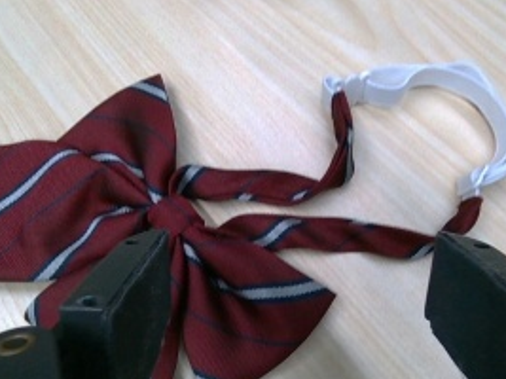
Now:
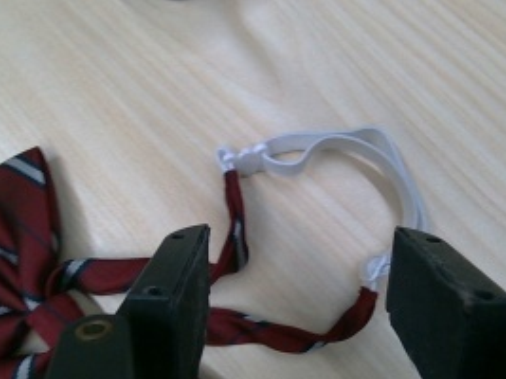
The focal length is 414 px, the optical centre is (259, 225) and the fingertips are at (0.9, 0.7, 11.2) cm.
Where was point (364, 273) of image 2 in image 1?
[466, 184]
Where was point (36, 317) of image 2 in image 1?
[158, 210]
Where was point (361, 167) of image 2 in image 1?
[451, 102]
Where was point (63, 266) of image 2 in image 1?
[182, 170]
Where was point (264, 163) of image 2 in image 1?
[366, 92]
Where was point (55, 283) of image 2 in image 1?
[175, 183]
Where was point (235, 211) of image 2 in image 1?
[344, 127]
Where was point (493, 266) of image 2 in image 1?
out of view
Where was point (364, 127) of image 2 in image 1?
[457, 65]
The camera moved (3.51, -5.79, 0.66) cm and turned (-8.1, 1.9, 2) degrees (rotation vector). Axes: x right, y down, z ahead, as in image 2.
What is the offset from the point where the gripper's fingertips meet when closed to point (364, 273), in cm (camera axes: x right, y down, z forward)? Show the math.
Match in image 1: (466, 184)
Lens distortion: small
With the camera's turn undone = (466, 184) rotated by (8.1, -1.9, -2) degrees = (452, 118)
Shift in y = 118 - 273 = -155 px
Pixels from centre = 118 - 225 = -107 px
Depth = (focal length * move down - pixels from centre * move ahead) / shift = (414 * (-5.79) - (-107) * 0.66) / (-155) = (-2397.06 - (-70.62)) / (-155) = -2326.44 / (-155) = 15.0 cm
Right of the camera = (x - centre x) * depth / focal length = (364 - 259) * 15.0 / 414 = 3.8 cm
Down from the camera = (y - centre y) * depth / focal length = (273 - 225) * 15.0 / 414 = 1.7 cm
Offset = (right, down, depth) - fingertips = (3.8, 1.7, 15.0) - (0.9, 0.7, 11.2) = (2.9, 1.0, 3.8) cm
Between the fingers? no
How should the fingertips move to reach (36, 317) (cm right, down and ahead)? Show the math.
Match in image 1: (158, 210)
Lens distortion: small
With the camera's turn undone = (158, 210) rotated by (8.1, -1.9, -2) degrees = (140, 154)
Shift in y = 154 - 317 = -163 px
Pixels from centre = 154 - 225 = -71 px
Depth = (focal length * move down - pixels from centre * move ahead) / shift = (414 * (-5.79) - (-71) * 0.66) / (-163) = (-2397.06 - (-46.86)) / (-163) = -2350.2 / (-163) = 14.4 cm
Right of the camera = (x - centre x) * depth / focal length = (36 - 259) * 14.4 / 414 = -7.8 cm
Down from the camera = (y - centre y) * depth / focal length = (317 - 225) * 14.4 / 414 = 3.2 cm
Offset = (right, down, depth) - fingertips = (-7.8, 3.2, 14.4) - (0.9, 0.7, 11.2) = (-8.7, 2.5, 3.2) cm
Between the fingers? no
